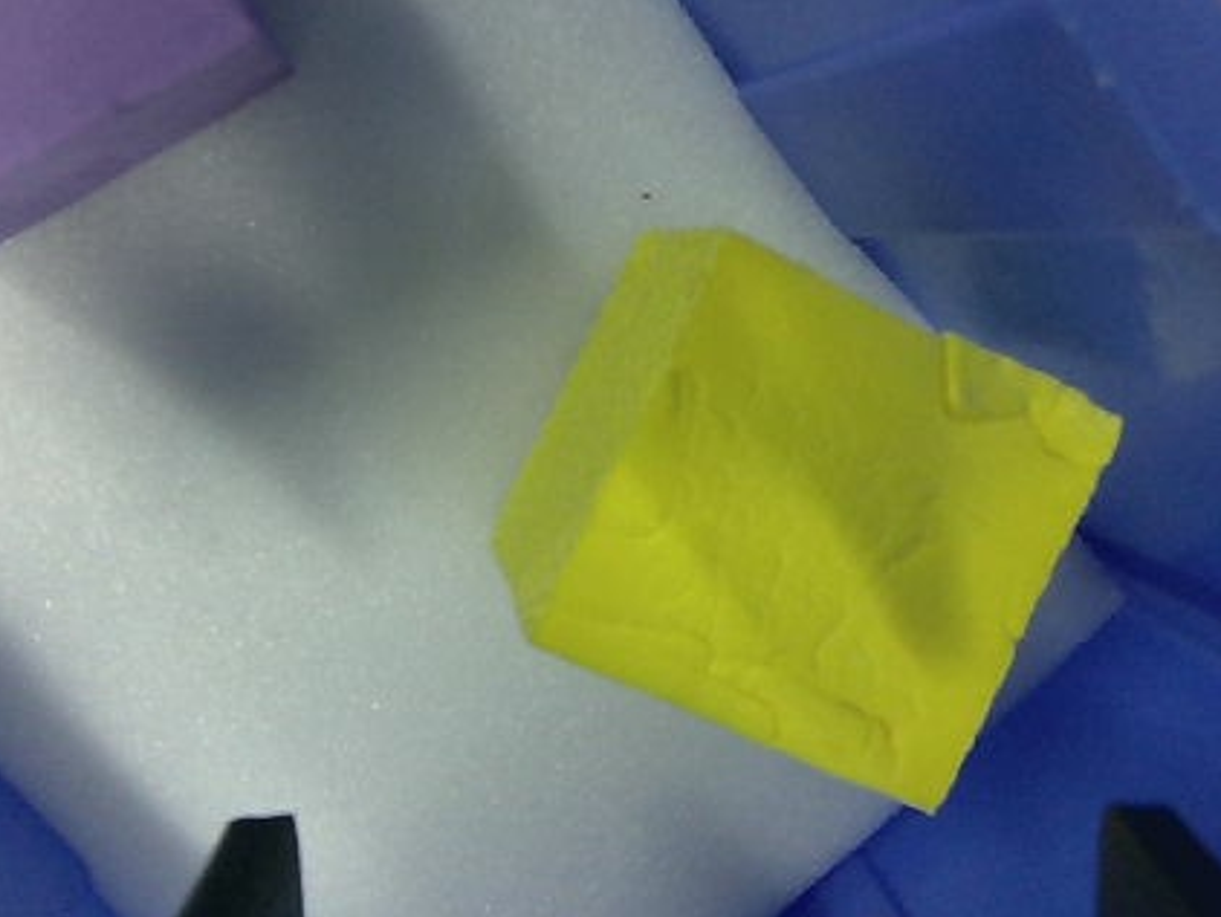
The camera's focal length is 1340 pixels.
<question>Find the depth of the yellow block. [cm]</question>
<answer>17.2 cm.</answer>
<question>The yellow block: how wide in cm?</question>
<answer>7.9 cm.</answer>
